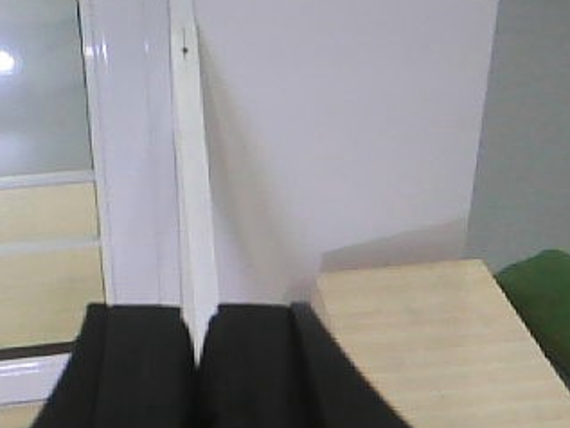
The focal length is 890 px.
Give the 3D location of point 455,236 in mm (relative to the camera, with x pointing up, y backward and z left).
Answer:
(-30, -1327, -244)

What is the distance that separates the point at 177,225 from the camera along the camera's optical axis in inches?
48.21

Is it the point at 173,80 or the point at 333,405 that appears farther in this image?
the point at 173,80

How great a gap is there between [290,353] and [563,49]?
8.543 ft

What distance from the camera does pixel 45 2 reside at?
1035mm

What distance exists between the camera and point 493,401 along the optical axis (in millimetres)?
1089

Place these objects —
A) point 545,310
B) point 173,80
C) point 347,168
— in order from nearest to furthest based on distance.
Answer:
point 173,80 < point 347,168 < point 545,310

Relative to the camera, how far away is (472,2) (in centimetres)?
114.7

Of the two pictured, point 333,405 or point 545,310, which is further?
point 545,310

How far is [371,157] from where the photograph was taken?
1.229m

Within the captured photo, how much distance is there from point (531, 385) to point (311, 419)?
1.070m

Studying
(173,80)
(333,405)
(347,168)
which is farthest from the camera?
(347,168)

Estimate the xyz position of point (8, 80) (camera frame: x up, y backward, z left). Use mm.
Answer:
(165, -1075, 343)

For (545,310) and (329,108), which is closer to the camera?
(329,108)

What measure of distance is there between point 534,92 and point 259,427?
2332 mm

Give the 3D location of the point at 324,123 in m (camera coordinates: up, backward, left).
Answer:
(0.120, -1.185, -0.052)

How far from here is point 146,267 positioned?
1250 millimetres

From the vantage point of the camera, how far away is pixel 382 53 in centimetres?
115.2

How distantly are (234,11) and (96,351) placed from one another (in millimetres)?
1011

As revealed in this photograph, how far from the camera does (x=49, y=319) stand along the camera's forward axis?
1.300 meters

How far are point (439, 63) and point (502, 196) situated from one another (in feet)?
2.567

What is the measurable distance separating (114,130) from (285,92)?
0.225 metres

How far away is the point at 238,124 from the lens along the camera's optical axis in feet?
3.800
